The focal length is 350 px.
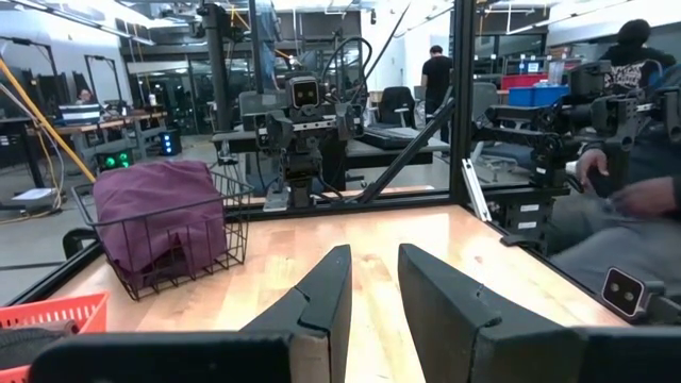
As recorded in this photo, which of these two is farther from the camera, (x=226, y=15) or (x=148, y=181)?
(x=226, y=15)

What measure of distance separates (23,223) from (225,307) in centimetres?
387.2

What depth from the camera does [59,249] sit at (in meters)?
2.607

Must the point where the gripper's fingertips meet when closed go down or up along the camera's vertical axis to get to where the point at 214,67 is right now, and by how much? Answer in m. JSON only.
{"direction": "up", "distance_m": 0.427}

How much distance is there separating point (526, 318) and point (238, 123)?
4.011 ft

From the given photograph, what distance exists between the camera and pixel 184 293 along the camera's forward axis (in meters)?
0.477

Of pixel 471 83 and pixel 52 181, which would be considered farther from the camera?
pixel 52 181

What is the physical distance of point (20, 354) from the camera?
0.305 metres

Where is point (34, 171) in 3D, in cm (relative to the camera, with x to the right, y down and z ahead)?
(-323.4, -24.4, 357.1)

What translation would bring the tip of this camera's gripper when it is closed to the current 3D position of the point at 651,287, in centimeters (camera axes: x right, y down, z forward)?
(31.6, 7.9, 25.1)

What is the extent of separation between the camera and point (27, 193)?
11.598ft

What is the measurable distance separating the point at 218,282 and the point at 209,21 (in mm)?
889

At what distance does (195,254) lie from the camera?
1.629ft

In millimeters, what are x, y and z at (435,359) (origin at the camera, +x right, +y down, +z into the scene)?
(21, 36, 76)

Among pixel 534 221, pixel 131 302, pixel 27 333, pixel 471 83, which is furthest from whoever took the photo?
pixel 534 221

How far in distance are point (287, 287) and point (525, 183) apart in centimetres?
66.2

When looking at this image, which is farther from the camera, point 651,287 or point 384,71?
point 384,71

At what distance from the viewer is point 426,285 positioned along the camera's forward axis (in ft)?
0.265

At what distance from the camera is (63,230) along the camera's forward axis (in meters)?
2.973

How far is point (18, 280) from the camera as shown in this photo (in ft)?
7.171

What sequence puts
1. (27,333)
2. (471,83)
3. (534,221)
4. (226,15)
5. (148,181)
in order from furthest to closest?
(226,15), (534,221), (471,83), (148,181), (27,333)

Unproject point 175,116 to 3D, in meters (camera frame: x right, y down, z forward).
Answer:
(-2.452, -1.146, 4.995)

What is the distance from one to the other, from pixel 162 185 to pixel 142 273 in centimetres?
13.6

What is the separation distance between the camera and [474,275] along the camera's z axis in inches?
19.35

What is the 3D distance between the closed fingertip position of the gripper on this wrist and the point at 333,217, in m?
0.624

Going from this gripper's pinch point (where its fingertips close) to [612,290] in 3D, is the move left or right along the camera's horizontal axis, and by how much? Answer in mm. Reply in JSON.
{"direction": "right", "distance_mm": 304}

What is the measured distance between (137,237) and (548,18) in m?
5.382
